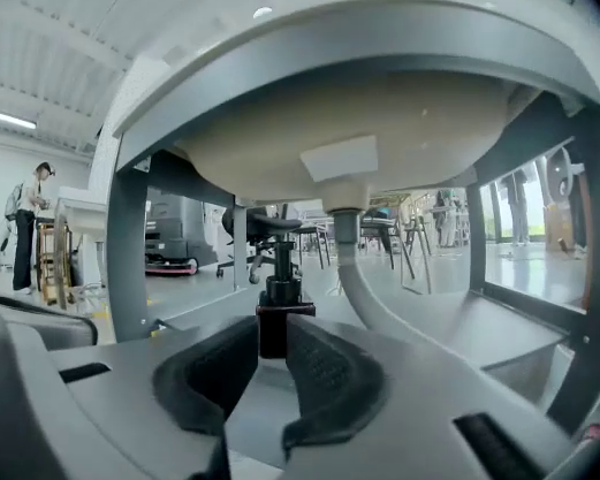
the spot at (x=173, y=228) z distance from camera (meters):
1.148
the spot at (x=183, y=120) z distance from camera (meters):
0.117
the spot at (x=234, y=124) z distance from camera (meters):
0.149
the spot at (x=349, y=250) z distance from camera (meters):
0.262
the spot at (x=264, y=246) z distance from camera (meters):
1.379
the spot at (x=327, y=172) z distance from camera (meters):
0.209
